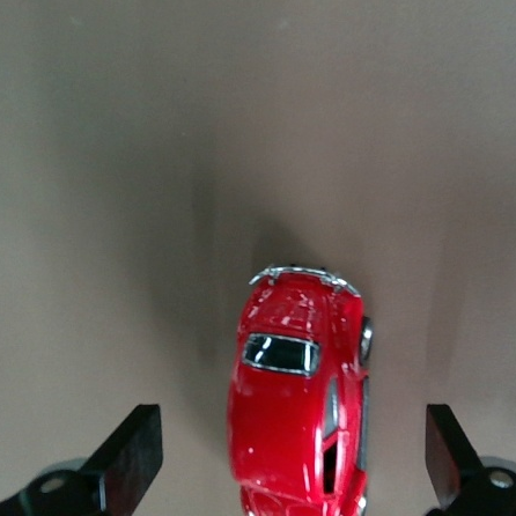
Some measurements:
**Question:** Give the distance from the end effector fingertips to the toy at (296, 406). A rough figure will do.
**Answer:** 4 cm.

